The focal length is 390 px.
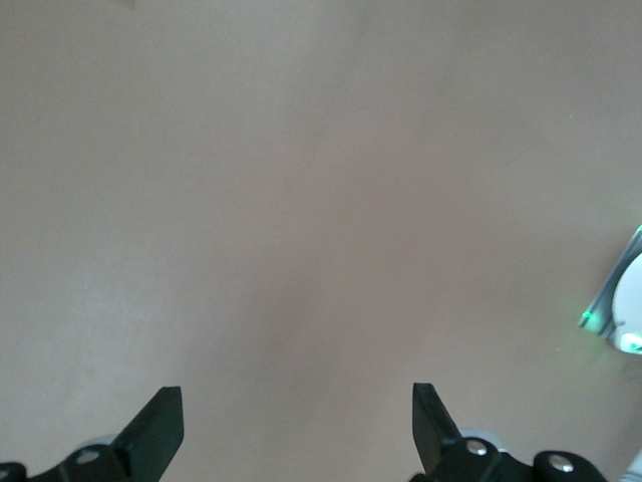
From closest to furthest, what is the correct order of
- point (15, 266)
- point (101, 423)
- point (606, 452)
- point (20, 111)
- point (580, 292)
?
1. point (20, 111)
2. point (15, 266)
3. point (101, 423)
4. point (580, 292)
5. point (606, 452)

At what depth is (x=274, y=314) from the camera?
0.419 metres

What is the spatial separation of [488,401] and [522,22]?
45.3 centimetres

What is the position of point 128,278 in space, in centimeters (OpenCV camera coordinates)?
(-19.0, 3.2, 37.7)

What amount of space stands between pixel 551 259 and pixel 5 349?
60.3 centimetres

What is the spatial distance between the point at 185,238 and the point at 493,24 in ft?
1.228

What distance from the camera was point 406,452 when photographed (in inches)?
20.05

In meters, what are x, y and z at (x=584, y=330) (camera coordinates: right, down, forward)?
(0.353, 0.116, 0.522)

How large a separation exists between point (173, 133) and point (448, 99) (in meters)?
0.274

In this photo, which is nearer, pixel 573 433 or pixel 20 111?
pixel 20 111

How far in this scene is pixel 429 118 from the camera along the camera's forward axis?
39.9 centimetres

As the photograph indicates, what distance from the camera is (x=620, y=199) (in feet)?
1.568

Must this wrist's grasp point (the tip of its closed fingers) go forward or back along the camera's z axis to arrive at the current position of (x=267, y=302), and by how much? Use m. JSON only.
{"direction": "forward", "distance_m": 0.250}

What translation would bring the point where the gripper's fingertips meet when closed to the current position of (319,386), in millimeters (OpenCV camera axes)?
(5, 102, 290)

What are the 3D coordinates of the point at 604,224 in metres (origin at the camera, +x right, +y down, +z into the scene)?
(0.351, -0.026, 0.482)

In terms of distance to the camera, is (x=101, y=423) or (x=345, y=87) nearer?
(x=345, y=87)

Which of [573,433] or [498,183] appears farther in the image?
[573,433]

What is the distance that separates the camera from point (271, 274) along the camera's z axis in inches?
16.02

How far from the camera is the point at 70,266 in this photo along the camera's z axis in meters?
0.363

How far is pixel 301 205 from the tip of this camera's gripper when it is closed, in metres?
0.252

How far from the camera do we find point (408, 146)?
0.402 meters

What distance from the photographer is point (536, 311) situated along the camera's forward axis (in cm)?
49.6

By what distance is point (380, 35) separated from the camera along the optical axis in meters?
0.368

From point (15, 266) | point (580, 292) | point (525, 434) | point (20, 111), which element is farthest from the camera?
point (525, 434)

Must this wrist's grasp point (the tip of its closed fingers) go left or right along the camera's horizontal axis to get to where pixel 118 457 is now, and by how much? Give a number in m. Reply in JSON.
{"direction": "left", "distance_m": 0.048}

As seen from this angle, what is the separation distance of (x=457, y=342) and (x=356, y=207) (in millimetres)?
221

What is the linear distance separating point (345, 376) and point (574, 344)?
12.73 inches
